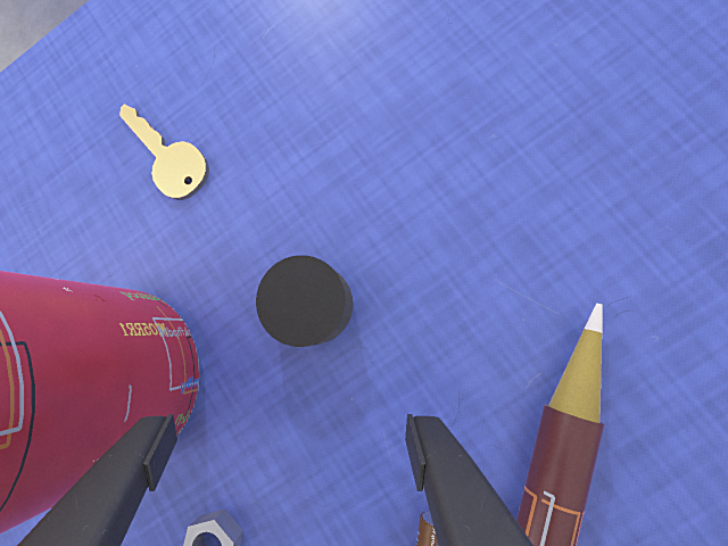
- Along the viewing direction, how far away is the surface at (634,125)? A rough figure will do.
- Around 17 centimetres.
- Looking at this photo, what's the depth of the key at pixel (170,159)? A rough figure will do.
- It's roughly 18 centimetres from the lens.
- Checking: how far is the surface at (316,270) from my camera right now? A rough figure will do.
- Its depth is about 15 centimetres.
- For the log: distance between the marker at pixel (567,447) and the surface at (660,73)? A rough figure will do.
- Close to 14 centimetres.
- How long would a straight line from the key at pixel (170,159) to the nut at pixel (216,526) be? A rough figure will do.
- About 15 centimetres.
